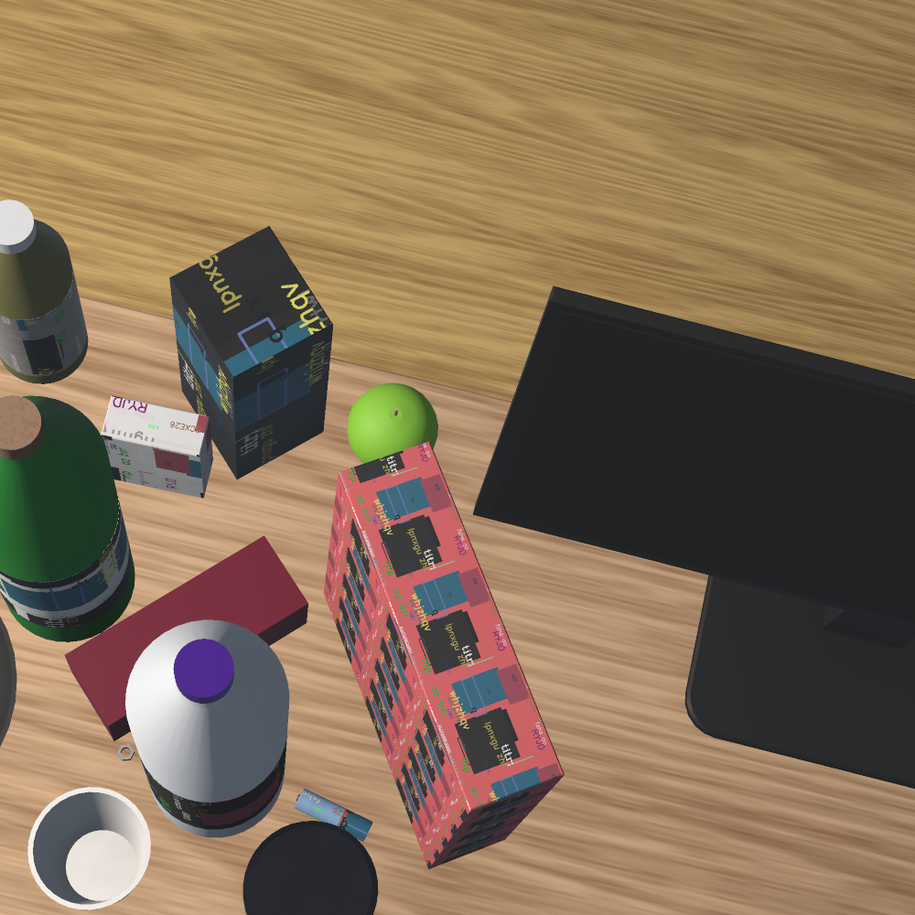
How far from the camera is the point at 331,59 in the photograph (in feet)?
8.214

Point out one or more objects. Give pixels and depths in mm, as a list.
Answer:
- cup (89, 848): 1227 mm
- block (209, 595): 1236 mm

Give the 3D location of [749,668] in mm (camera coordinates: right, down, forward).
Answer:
(198, 143, 1301)

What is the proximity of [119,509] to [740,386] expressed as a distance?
0.403 meters

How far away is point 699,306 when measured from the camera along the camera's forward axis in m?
2.441

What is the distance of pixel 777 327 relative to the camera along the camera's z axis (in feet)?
8.014

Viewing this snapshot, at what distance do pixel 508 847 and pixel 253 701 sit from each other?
1.038ft

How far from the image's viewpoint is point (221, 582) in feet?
4.067

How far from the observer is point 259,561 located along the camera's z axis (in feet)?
4.090

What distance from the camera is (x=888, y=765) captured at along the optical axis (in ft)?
4.230

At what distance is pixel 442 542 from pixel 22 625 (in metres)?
0.366

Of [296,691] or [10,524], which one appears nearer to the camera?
[10,524]

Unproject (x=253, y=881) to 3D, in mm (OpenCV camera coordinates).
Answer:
(-127, 265, 1200)

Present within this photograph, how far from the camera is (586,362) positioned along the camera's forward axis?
0.958 meters

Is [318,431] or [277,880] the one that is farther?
[318,431]

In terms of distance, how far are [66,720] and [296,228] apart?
1255 mm

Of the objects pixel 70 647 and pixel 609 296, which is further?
pixel 609 296

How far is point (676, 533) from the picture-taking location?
1.169m
